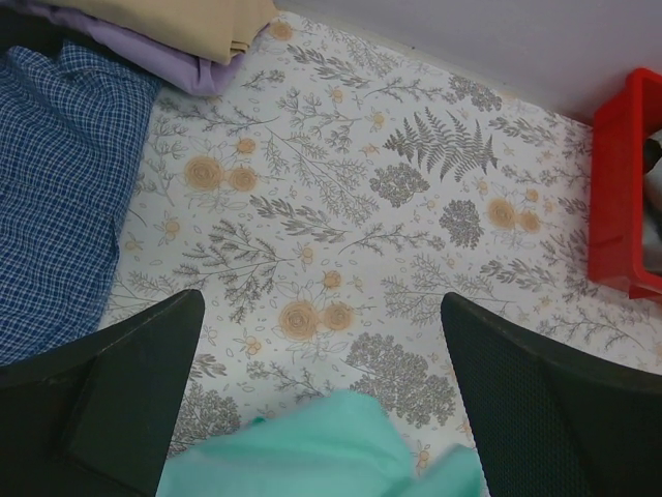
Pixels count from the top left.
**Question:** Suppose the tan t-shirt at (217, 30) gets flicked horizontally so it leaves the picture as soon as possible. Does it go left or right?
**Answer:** left

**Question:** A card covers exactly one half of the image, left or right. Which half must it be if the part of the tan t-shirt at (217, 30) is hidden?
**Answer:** left

